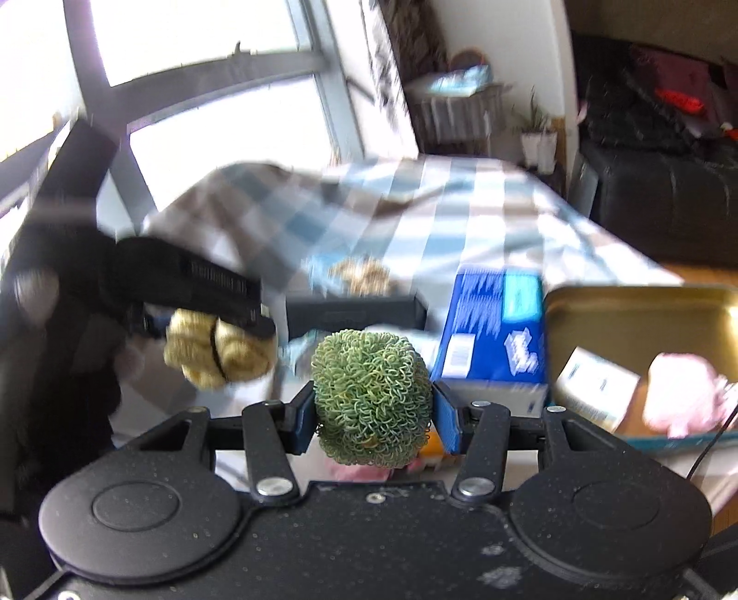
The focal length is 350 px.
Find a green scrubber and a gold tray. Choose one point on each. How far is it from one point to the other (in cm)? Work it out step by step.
Green scrubber: at (371, 397), depth ~ 10.7 cm
Gold tray: at (646, 305), depth ~ 32.3 cm
Offset in the image plane ~ 32.7 cm
Depth offset = 32.3 - 10.7 = 21.6 cm
Straight-line distance = sqrt(offset in the image plane**2 + depth offset**2) = sqrt(32.7**2 + 21.6**2) = 39.2 cm
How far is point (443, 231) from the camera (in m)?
0.552
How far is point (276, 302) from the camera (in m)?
0.462
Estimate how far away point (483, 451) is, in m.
0.068
